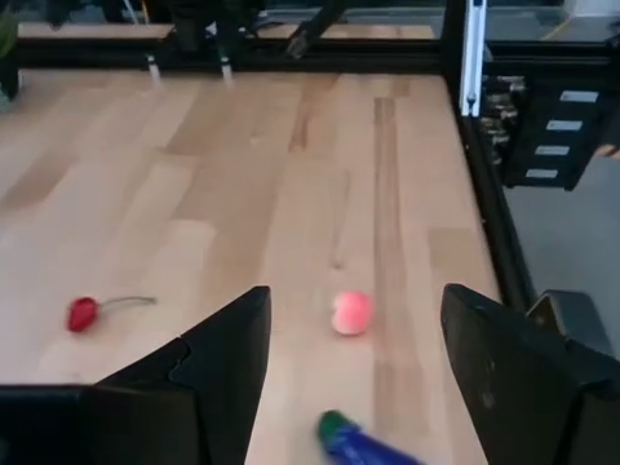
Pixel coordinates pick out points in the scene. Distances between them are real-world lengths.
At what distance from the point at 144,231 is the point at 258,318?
322 mm

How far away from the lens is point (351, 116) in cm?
51.1

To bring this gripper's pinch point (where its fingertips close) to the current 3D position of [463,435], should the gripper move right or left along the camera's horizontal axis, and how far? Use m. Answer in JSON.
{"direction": "right", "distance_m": 0.084}

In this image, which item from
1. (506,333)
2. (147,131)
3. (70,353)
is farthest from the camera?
(147,131)

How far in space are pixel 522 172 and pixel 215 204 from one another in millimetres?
505

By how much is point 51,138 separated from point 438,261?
1.519 feet

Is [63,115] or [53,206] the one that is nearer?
[53,206]

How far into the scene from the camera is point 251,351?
0.091 metres

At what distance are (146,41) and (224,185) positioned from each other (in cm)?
36.5

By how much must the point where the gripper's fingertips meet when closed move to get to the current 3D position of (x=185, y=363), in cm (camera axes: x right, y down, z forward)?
(-3.0, 0.1, -4.3)

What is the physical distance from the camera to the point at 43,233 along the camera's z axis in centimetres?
38.7

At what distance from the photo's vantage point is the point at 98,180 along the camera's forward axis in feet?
1.446

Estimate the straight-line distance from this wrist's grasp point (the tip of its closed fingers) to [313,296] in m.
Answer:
0.222

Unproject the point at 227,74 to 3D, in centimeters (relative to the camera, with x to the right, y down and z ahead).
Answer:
(-11.5, -22.2, 58.9)

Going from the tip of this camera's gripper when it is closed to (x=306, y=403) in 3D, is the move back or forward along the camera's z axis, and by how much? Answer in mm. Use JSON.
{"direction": "forward", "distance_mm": 161}

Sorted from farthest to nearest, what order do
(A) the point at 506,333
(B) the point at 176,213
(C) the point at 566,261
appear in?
1. (C) the point at 566,261
2. (B) the point at 176,213
3. (A) the point at 506,333

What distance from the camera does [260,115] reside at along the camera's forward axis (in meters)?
0.519

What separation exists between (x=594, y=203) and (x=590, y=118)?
1.236 metres

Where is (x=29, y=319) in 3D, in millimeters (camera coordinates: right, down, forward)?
(-218, 68, 320)

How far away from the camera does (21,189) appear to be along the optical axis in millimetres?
434

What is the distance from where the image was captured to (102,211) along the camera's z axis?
406mm

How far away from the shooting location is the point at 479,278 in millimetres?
339

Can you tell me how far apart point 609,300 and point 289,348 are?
4.548ft

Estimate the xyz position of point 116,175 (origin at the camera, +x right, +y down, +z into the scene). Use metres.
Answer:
(-0.206, -0.061, 0.445)

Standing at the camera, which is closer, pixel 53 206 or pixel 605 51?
pixel 53 206

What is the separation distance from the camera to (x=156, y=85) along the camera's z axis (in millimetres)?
585

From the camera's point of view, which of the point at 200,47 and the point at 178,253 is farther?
the point at 200,47
